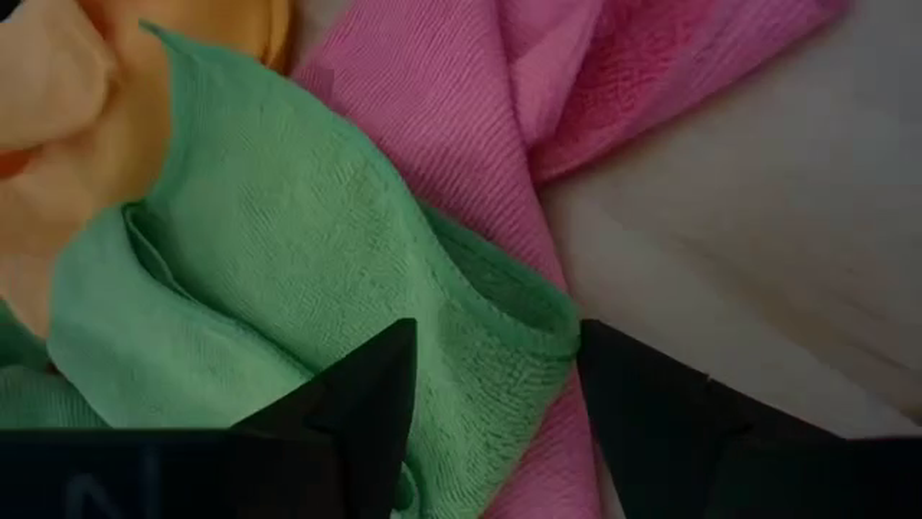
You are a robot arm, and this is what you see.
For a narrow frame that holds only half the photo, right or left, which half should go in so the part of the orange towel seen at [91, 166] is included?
left
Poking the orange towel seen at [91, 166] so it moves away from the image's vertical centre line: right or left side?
right
